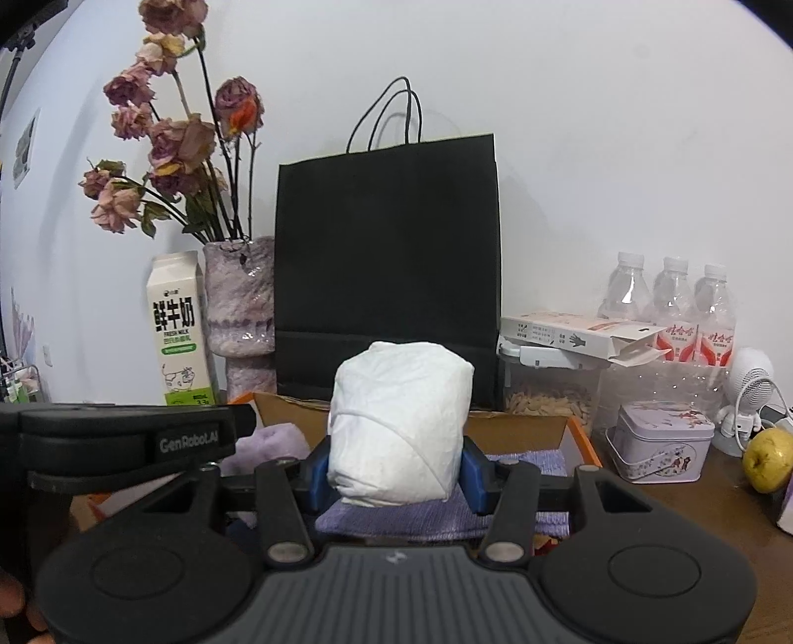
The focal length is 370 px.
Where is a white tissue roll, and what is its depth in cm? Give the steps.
Location: (400, 403)
Opposite edges: (330, 413), (462, 435)
Size in pixels = sqrt((462 - 330)^2 + (435 - 413)^2) = 134 px
Physical size: about 4.9 cm
Depth = focal length * physical size / size in pixels = 370 * 4.9 / 134 = 13.5 cm
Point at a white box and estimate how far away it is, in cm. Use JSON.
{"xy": [174, 287], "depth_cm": 40.8}
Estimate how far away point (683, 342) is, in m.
0.328
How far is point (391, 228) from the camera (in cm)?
34.6
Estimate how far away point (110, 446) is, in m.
0.071
